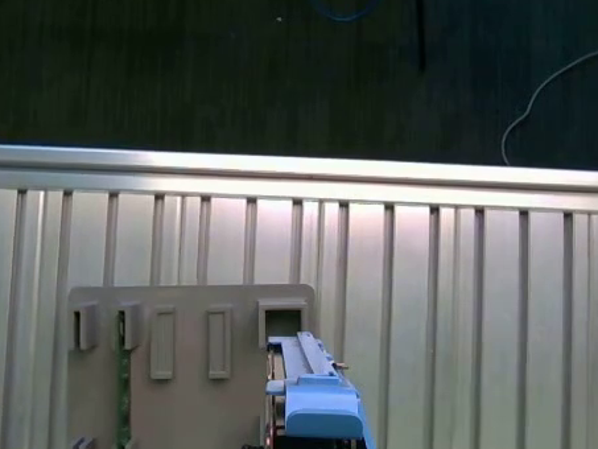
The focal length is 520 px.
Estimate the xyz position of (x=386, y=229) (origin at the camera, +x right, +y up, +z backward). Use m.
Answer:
(0.076, -0.004, -0.460)

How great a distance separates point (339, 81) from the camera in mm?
1298

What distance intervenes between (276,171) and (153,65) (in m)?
0.956

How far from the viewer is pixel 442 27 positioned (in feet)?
4.360

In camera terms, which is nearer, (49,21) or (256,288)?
(256,288)

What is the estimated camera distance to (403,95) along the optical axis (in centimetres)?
130.4

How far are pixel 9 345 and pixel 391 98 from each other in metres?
1.075

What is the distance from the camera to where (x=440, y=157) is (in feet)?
4.244

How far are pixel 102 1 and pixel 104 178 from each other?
1039 mm

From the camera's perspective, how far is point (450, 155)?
51.03 inches

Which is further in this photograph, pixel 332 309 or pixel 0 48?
pixel 0 48

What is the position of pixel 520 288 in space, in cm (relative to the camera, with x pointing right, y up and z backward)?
(19.3, -5.6, -45.8)

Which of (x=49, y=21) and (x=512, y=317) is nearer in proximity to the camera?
(x=512, y=317)

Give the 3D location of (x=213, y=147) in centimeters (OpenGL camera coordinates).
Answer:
(-20.8, 18.6, -126.2)

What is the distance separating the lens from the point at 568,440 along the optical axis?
0.447 m

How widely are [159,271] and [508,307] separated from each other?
0.304 meters

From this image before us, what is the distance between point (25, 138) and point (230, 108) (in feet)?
1.640

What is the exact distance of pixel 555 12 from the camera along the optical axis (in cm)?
135.4

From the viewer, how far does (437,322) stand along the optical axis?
0.451m

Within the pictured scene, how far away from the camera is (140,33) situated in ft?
4.215

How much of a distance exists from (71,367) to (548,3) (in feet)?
4.649
